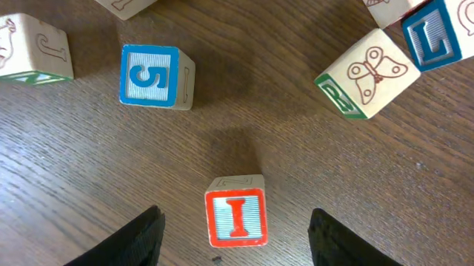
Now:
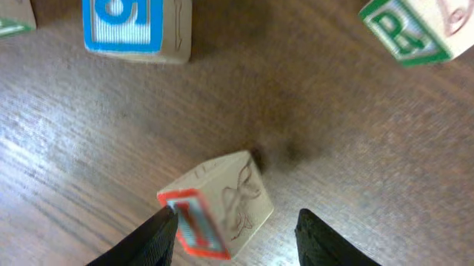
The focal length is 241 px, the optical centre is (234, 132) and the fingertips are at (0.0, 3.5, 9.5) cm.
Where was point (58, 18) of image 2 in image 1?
[92, 73]
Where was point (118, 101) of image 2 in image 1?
[134, 136]
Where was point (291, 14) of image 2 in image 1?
[267, 78]
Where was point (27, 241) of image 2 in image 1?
[41, 255]
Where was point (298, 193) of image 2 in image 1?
[274, 212]
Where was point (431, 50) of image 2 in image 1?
[357, 111]
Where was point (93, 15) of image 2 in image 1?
[127, 79]
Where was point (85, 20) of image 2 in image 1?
[122, 83]
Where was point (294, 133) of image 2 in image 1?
[270, 165]
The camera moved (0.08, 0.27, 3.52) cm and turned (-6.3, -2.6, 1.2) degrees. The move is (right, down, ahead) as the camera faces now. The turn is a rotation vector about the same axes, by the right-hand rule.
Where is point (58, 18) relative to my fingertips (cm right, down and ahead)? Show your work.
Match in image 1: (92, 73)
Lens distortion: small
With the camera's turn undone = (92, 73) rotated by (6.3, 2.6, -1.2) degrees = (101, 49)
Disparity in x = 101 - 58 = 43 px
Pixels from centre = 101 - 234 = -133 px
Depth = (focal length * move right - pixels from centre * move ahead) / disparity = (241 * 0.08 - (-133) * 3.52) / 43 = (19.28 - (-468.16)) / 43 = 487.44 / 43 = 11.3 cm
Right of the camera: about -8.4 cm
Down from the camera: about -5.4 cm
From the fingertips = (right, down, depth) - fingertips = (-8.4, -5.4, 11.3) - (0.0, 3.5, 9.5) = (-8.4, -8.9, 1.8) cm
Would closing now pinch that exact spot? no
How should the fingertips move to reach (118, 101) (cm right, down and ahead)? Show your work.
Match in image 1: (134, 136)
Lens distortion: small
With the camera's turn undone = (134, 136) rotated by (6.3, 2.6, -1.2) degrees = (146, 112)
Disparity in x = 146 - 118 = 28 px
Pixels from centre = 146 - 234 = -88 px
Depth = (focal length * move right - pixels from centre * move ahead) / disparity = (241 * 0.08 - (-88) * 3.52) / 28 = (19.28 - (-309.76)) / 28 = 329.04 / 28 = 11.8 cm
Right of the camera = (x - centre x) * depth / focal length = (118 - 234) * 11.8 / 241 = -5.7 cm
Down from the camera = (y - centre y) * depth / focal length = (101 - 132) * 11.8 / 241 = -1.5 cm
From the fingertips = (right, down, depth) - fingertips = (-5.7, -1.5, 11.8) - (0.0, 3.5, 9.5) = (-5.7, -5.0, 2.3) cm
Would closing now pinch that exact spot? no
